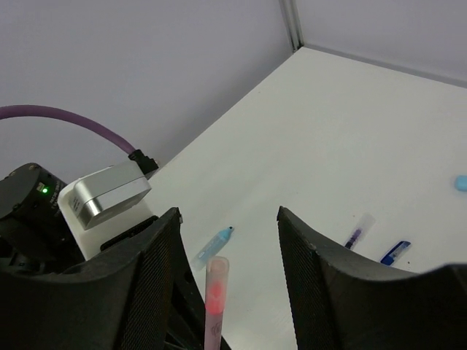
**Is the blue pen seen at (224, 238) at a distance of more than 200 mm from the gripper's fingertips, in a straight line?
[A] No
[B] Yes**
B

**depth check: moving the blue pen seen at (224, 238) to the pink pen seen at (217, 264), does it go closer to the camera or farther from it?
[A] closer
[B] farther**
A

